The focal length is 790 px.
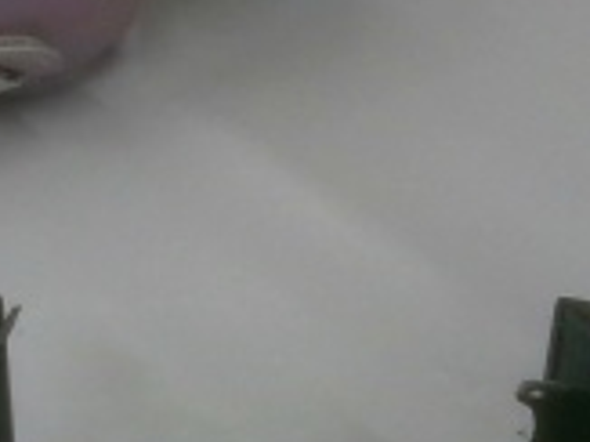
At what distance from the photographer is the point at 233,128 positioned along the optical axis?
0.175m

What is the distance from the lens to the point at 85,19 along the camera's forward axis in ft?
0.532

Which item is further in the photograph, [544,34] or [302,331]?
[544,34]

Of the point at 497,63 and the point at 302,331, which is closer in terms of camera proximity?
the point at 302,331

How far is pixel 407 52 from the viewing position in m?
0.198

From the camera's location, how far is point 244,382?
0.136 meters

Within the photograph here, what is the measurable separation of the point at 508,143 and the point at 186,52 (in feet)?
0.250

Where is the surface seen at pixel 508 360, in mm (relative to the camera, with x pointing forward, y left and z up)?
(147, -38, -26)

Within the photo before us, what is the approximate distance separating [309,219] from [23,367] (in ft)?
0.209

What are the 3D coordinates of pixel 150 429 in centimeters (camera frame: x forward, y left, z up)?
(12.8, 2.4, -3.5)

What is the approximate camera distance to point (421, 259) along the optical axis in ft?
0.521

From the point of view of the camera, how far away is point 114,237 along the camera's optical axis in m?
0.152

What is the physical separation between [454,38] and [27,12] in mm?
104

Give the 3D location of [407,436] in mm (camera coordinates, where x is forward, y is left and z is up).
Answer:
(134, -19, -37)

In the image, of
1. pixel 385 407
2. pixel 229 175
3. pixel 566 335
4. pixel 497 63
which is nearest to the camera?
pixel 566 335

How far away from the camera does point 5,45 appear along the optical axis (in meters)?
0.153

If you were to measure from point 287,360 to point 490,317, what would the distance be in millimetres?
40

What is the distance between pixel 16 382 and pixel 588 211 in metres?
0.120

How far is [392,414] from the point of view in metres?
0.136

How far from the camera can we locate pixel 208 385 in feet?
0.442

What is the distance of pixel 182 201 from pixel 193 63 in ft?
0.138

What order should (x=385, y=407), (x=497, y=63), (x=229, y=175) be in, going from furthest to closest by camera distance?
(x=497, y=63)
(x=229, y=175)
(x=385, y=407)

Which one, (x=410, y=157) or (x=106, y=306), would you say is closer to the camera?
(x=106, y=306)
